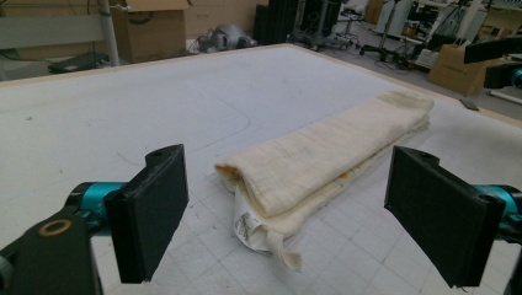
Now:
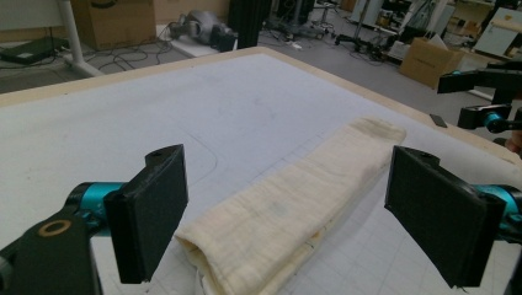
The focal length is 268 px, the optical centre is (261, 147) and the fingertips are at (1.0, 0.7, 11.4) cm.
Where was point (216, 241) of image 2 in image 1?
[252, 166]
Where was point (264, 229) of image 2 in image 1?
[295, 165]
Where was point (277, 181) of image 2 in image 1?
[307, 133]
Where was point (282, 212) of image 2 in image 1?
[312, 154]
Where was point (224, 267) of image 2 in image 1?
[261, 186]
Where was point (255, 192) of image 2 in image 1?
[287, 139]
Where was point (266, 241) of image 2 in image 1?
[298, 174]
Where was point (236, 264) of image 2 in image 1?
[271, 187]
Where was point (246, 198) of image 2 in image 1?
[279, 143]
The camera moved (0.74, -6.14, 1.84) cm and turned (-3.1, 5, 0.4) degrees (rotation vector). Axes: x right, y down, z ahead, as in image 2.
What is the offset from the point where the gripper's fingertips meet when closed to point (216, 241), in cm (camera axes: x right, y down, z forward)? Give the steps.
In image 1: (252, 166)
Lens distortion: small
Corrected for the turn = (252, 166) rotated by (3.1, -5, -0.4) degrees = (229, 152)
Shift in y = 152 - 241 = -89 px
Pixels from centre = 152 - 147 = 5 px
Depth = (focal length * move down - pixels from centre * move ahead) / shift = (268 * (-6.14) - 5 * 1.84) / (-89) = (-1645.52 - 9.2) / (-89) = -1654.72 / (-89) = 18.6 cm
Right of the camera = (x - centre x) * depth / focal length = (216 - 261) * 18.6 / 268 = -3.1 cm
Down from the camera = (y - centre y) * depth / focal length = (241 - 147) * 18.6 / 268 = 6.5 cm
From the fingertips = (right, down, depth) - fingertips = (-3.1, 6.5, 18.6) - (1.0, 0.7, 11.4) = (-4.1, 5.8, 7.2) cm
Would the fingertips close on that exact spot? no
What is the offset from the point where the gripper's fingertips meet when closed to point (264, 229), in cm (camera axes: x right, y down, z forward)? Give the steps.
In image 1: (295, 165)
Lens distortion: small
Corrected for the turn = (295, 165) rotated by (3.1, -5, -0.4) degrees = (271, 150)
Shift in y = 150 - 229 = -79 px
Pixels from centre = 150 - 147 = 3 px
Depth = (focal length * move down - pixels from centre * move ahead) / shift = (268 * (-6.14) - 3 * 1.84) / (-79) = (-1645.52 - 5.52) / (-79) = -1651.04 / (-79) = 20.9 cm
Right of the camera = (x - centre x) * depth / focal length = (264 - 261) * 20.9 / 268 = 0.2 cm
Down from the camera = (y - centre y) * depth / focal length = (229 - 147) * 20.9 / 268 = 6.4 cm
From the fingertips = (right, down, depth) - fingertips = (0.2, 6.4, 20.9) - (1.0, 0.7, 11.4) = (-0.8, 5.7, 9.5) cm
Would the fingertips close on that exact spot? no
